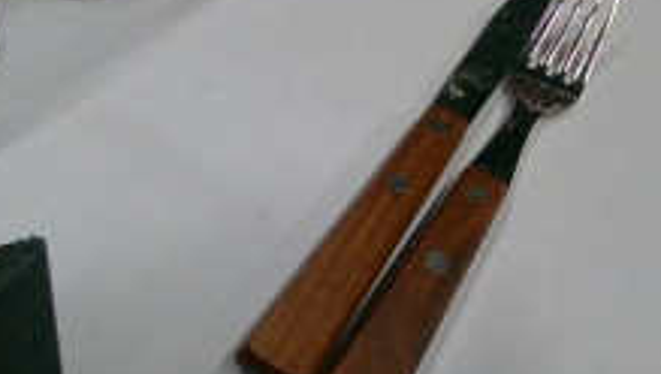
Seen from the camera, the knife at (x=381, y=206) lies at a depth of 0.163 meters.
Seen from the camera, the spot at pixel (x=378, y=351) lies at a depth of 0.135 meters.
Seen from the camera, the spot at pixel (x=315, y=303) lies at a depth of 0.141 meters.
